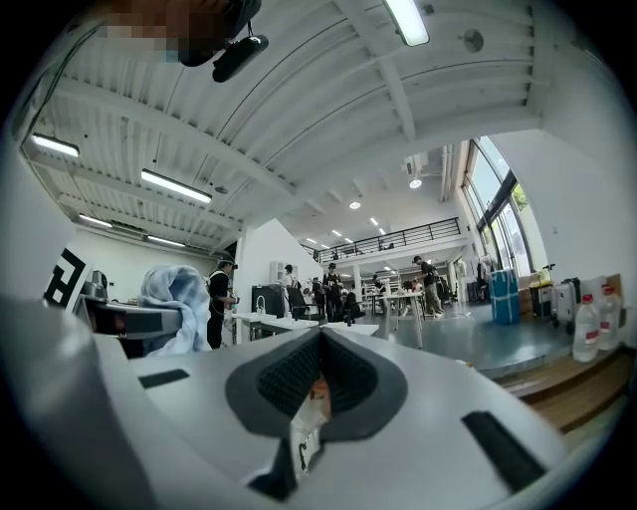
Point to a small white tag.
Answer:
[304,428]

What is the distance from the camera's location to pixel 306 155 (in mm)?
1895

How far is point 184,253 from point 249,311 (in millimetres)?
3527

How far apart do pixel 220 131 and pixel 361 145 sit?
1837mm

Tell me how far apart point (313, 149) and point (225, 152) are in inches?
45.81

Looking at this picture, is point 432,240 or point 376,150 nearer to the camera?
point 376,150

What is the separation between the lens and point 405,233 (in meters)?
6.855

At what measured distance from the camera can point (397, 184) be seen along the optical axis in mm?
6519

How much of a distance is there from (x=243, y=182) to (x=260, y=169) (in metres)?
0.552

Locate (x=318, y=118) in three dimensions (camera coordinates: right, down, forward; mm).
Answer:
(-34, -1552, 1354)

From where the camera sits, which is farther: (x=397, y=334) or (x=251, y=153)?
(x=397, y=334)

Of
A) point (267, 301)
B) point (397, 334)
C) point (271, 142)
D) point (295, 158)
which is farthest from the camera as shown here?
point (267, 301)

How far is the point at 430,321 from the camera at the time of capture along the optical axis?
3.114 metres

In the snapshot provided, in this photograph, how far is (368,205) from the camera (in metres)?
7.778

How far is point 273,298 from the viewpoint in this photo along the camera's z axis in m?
2.949

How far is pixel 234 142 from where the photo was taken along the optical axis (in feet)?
4.993

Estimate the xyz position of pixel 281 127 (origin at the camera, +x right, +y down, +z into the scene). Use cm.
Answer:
(-48.2, -151.1, 142.5)

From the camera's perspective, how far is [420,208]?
6543 millimetres
